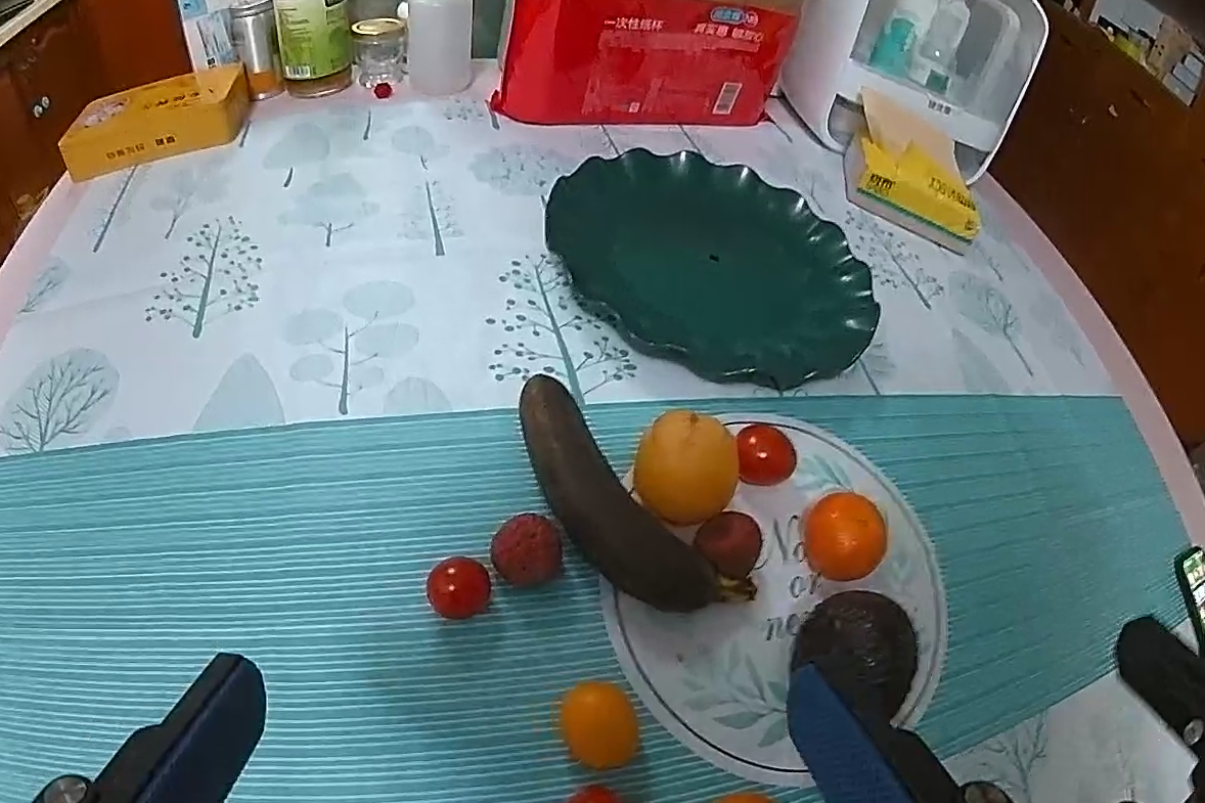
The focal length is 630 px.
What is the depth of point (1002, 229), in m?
0.53
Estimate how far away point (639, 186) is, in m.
0.44
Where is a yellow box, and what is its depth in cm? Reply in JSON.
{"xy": [154, 117], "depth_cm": 43.1}
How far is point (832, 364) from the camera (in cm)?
34.8
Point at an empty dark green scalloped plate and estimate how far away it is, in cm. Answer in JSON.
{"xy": [712, 275], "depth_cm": 40.0}
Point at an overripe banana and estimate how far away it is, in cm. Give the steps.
Location: (615, 510)
Edge pixels: (519, 414), (702, 608)
Size in the image = sqrt((702 - 519)^2 + (608 - 414)^2) = 267 px
True size ≈ 12.6 cm
Depth = focal length * true size / size in the image = 630 * 12.6 / 267 = 29.7 cm
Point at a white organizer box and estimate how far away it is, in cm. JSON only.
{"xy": [911, 35], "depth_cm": 46.2}
